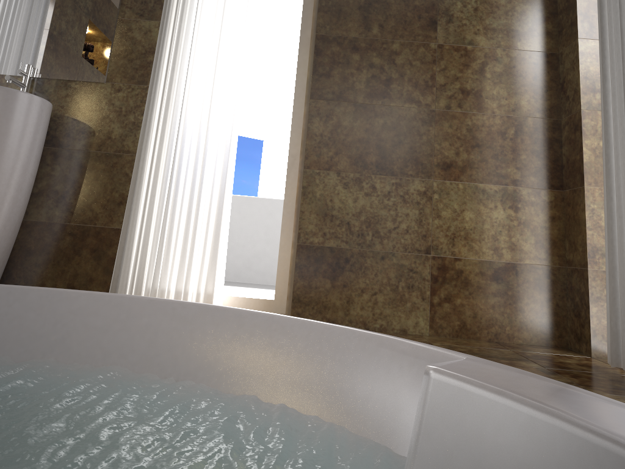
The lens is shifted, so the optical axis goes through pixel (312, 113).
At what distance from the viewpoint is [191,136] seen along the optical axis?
2.60 meters

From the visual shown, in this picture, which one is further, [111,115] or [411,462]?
[111,115]

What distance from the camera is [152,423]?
2.53 feet

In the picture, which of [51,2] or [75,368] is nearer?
[75,368]

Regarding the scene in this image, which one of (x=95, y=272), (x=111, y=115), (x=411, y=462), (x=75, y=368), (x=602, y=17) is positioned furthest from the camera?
(x=111, y=115)

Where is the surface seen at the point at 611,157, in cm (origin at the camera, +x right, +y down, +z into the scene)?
(119, 18, 209)

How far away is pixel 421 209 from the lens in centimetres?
254

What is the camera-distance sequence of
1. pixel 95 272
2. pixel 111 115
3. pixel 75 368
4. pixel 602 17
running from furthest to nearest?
pixel 111 115 → pixel 95 272 → pixel 602 17 → pixel 75 368

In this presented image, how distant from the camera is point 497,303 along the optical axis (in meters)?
2.44

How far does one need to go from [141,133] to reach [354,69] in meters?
1.11

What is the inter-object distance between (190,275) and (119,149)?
0.71 metres

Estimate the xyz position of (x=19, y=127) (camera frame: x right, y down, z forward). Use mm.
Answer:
(-1276, 62, 2295)

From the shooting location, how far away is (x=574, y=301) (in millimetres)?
2378

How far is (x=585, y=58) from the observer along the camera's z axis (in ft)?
8.27

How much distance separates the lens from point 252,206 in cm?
509

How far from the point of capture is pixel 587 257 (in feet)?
7.53

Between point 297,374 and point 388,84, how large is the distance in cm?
191

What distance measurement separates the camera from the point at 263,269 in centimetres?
495

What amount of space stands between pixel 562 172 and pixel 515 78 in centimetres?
52

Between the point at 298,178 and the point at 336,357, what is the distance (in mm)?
1777

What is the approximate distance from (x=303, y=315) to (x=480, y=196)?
1011 millimetres

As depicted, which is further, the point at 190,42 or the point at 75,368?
the point at 190,42

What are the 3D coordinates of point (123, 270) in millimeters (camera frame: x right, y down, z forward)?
(-861, 719, 2405)
